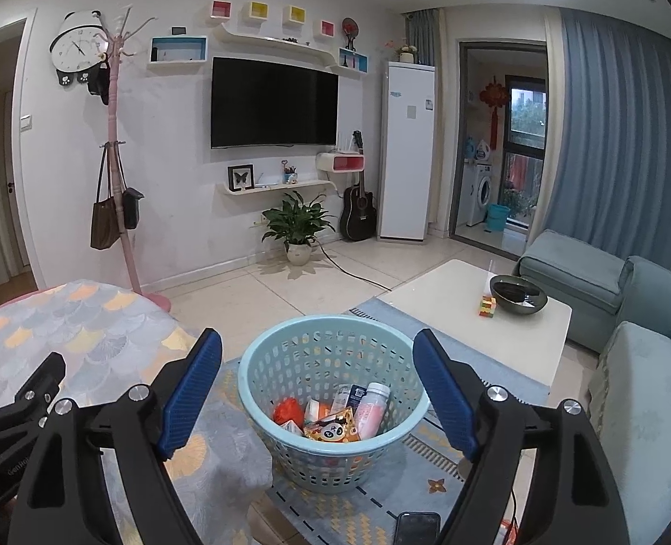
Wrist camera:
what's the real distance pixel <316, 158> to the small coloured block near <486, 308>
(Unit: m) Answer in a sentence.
The straight-line distance between pixel <316, 158> and the small coloured block near <486, 308> is 1.882 m.
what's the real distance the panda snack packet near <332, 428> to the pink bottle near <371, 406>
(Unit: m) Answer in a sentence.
The straight-line distance between the panda snack packet near <332, 428> and the pink bottle near <371, 406> is 0.074 m.
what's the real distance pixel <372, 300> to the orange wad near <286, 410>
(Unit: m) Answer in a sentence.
The straight-line distance between pixel <372, 300> and the orange wad near <286, 410> is 0.631 m.
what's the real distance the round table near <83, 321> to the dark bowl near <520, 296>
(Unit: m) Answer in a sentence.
The straight-line distance between the round table near <83, 321> and the dark bowl near <520, 296> is 1.353 m.
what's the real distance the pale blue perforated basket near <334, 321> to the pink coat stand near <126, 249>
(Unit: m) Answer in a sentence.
The straight-line distance between the pale blue perforated basket near <334, 321> and the pink coat stand near <126, 249> is 1.450 m.
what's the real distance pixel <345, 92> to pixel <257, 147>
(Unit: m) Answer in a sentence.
The straight-line distance between pixel <345, 92> and pixel <257, 147> is 1.033 m.
